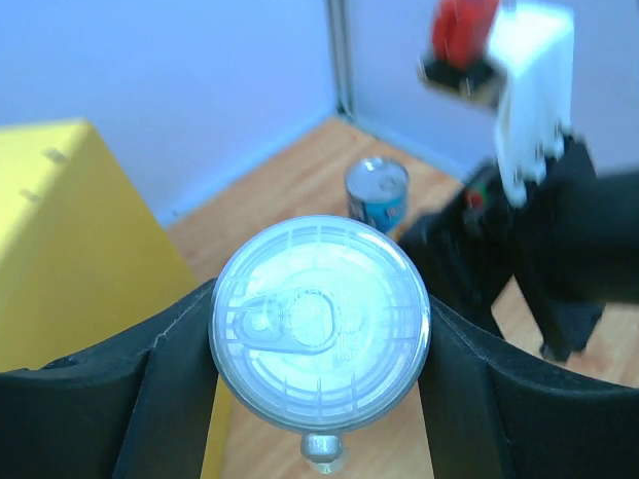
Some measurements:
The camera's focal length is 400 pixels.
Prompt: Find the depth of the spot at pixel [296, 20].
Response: Around 69.5 centimeters.

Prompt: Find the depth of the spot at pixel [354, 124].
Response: Around 83.9 centimeters.

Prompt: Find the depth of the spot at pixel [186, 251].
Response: Around 64.8 centimeters.

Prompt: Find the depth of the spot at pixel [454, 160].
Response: Around 73.1 centimeters.

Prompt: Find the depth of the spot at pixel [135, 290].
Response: Around 30.0 centimeters.

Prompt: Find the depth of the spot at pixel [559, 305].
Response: Around 16.7 centimeters.

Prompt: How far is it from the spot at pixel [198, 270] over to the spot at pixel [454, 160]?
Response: roughly 48.6 centimeters

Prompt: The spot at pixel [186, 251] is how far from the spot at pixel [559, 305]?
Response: Somewhere around 57.5 centimeters.

